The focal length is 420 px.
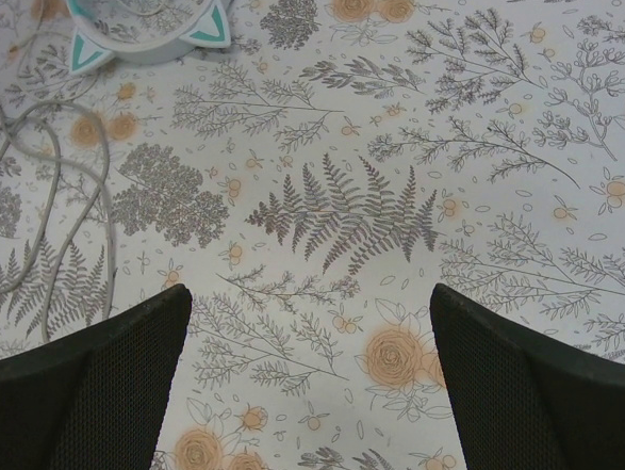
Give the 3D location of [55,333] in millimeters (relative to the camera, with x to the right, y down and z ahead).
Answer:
(-235, 90, 378)

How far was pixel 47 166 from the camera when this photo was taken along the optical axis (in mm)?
424

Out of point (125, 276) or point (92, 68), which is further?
point (92, 68)

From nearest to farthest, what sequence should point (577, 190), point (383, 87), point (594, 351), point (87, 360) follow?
point (87, 360), point (594, 351), point (577, 190), point (383, 87)

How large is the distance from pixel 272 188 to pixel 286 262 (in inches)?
2.64

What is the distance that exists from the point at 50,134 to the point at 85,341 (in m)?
0.420

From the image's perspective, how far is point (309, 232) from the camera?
34.5 centimetres

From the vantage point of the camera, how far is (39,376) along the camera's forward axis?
0.228 feet

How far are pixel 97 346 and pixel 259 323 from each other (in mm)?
254

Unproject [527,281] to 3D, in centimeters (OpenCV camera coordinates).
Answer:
(15.5, 3.4, 30.0)

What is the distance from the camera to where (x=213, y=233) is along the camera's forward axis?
36.5 centimetres

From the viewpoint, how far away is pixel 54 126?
1.425 feet

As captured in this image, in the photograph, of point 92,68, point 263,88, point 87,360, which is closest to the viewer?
point 87,360

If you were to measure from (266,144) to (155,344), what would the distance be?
280 millimetres

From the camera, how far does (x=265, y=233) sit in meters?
0.354

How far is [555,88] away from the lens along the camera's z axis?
1.072 ft

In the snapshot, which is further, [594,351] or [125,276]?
[125,276]

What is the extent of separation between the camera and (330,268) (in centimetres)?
33.5

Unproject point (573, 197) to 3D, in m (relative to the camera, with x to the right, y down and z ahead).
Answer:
(0.192, -0.027, 0.306)

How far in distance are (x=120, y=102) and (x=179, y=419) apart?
30.8 cm

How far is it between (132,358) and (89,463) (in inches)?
0.97

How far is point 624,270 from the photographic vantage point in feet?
0.945

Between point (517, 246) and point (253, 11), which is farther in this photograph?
point (253, 11)
